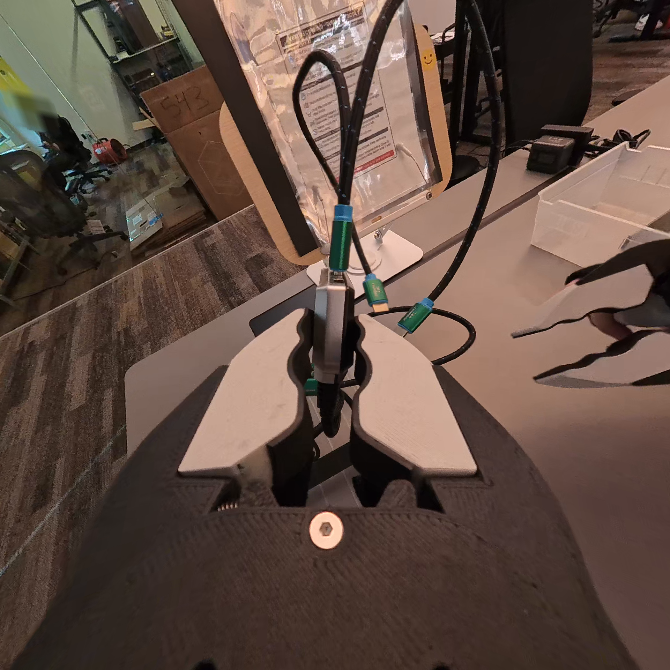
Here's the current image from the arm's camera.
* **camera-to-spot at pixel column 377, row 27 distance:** 120 mm
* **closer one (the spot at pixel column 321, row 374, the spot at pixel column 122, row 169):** The spot at pixel column 321, row 374
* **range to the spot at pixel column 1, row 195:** 2223 mm
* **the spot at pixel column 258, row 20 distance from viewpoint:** 324 mm
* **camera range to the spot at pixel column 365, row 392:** 84 mm
